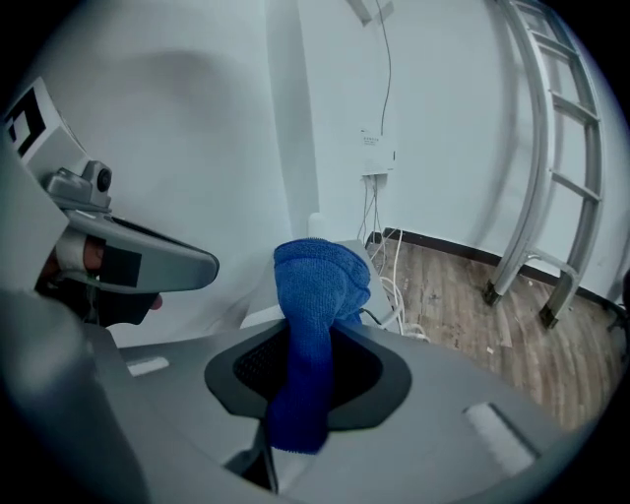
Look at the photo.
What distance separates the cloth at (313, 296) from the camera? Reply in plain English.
Measured from the camera, the cloth at (313, 296) is 3.8 in away.
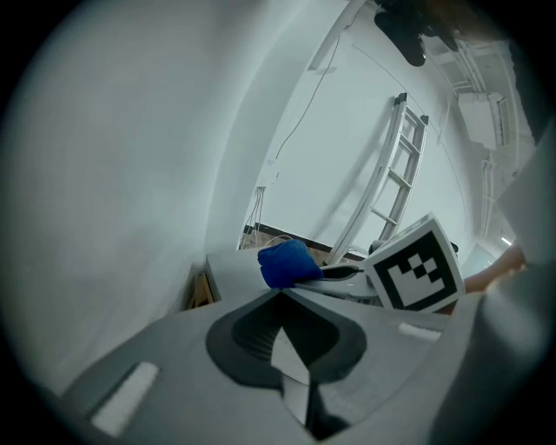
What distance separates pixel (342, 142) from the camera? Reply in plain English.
Measured from the camera, pixel (342, 142) is 37.7 in away.
